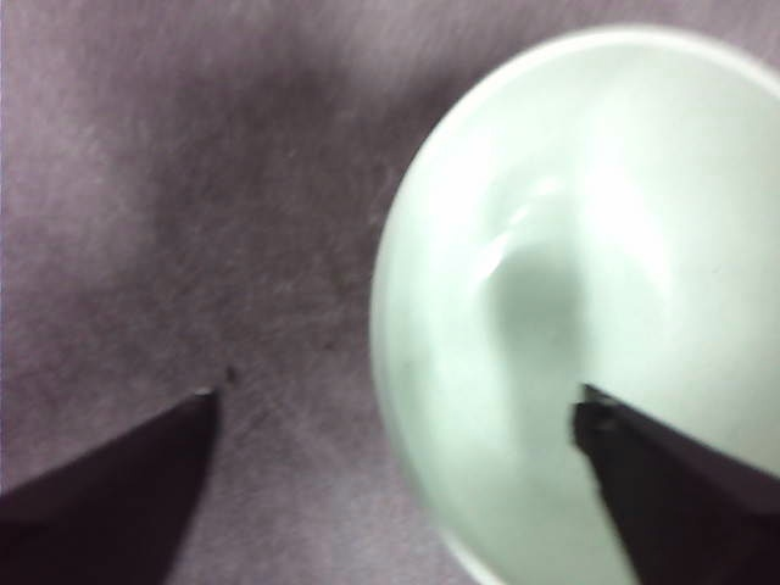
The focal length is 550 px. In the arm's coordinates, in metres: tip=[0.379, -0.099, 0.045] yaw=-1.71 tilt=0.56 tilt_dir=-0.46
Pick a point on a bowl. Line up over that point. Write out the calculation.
Bowl: pixel (585, 269)
Where the gripper would land: (398, 405)
Gap right in the image ≈ 0.070 m
Gap up in the image ≈ 0.042 m
Image right, in the arm's axes = (cos(yaw), sin(yaw)) = (cos(-1.71), sin(-1.71)) = (-0.139, -0.990)
Image up, in the arm's axes = (-sin(yaw), cos(yaw)) = (0.990, -0.139)
Move = gap right × image right + gap up × image up = 0.070 × (-0.139, -0.990) + 0.042 × (0.990, -0.139) = (0.032, -0.075) m
New position = tip + move = (0.379, -0.099) + (0.032, -0.075) = (0.411, -0.174) m
Distance to move = √(0.032² + (-0.075)²) = 0.082 m
Lined up before the move (within 0.02 m)? 0.082 ≥ 0.02, so no
